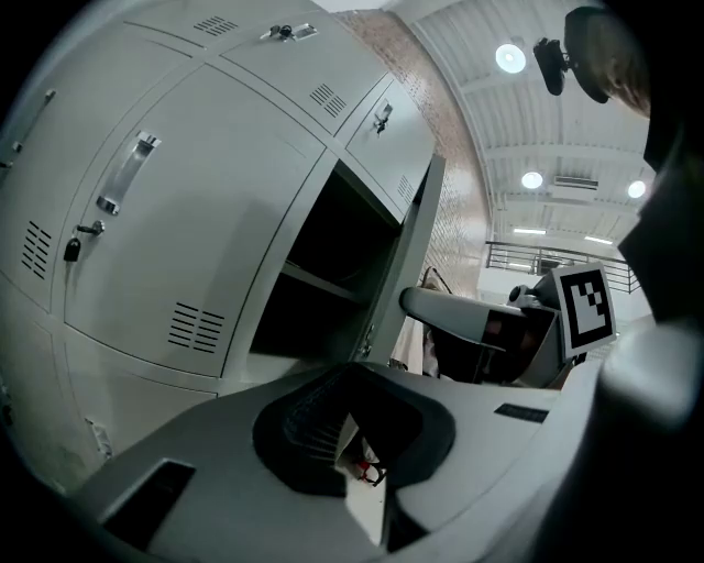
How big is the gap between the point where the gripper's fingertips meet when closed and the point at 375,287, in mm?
324

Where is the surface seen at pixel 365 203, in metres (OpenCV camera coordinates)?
(0.036, -0.176, 0.365)

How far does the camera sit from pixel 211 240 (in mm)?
168

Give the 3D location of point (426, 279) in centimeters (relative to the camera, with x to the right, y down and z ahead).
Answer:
(47.8, 0.4, 98.9)

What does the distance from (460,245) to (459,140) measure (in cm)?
180.2

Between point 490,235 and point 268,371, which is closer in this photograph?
point 268,371

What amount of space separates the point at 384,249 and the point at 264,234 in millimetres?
319

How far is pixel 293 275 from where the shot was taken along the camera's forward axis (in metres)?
0.299

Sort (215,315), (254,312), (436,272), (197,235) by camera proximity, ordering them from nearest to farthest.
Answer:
(197,235) < (215,315) < (254,312) < (436,272)

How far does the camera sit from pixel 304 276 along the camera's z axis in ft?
1.049

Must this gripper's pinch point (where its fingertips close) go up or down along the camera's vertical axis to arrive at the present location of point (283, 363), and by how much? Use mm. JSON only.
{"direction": "down", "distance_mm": 95}

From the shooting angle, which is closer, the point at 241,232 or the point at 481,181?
the point at 241,232

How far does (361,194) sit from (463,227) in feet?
8.763

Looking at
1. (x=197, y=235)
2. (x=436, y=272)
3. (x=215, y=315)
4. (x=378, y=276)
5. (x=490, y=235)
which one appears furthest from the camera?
(x=490, y=235)

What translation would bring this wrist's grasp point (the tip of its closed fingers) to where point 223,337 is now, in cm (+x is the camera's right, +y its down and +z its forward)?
(-18.4, 2.8, 8.2)

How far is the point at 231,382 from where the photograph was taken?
0.661 feet

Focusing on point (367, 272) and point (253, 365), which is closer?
point (253, 365)

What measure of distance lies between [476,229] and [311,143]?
4.095 m

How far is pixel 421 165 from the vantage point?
0.449m

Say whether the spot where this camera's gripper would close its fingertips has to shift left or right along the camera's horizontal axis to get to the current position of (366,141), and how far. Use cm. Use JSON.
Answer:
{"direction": "right", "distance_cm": 2.8}

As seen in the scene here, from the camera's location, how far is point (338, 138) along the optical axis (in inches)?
9.96

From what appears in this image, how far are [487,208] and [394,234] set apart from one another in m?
6.149

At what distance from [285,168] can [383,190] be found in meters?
0.225

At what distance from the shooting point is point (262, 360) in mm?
234

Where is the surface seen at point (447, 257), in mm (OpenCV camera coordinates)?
(1187, -263, 1855)

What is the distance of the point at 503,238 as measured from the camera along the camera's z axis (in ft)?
15.358

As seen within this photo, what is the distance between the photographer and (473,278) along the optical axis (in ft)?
11.142
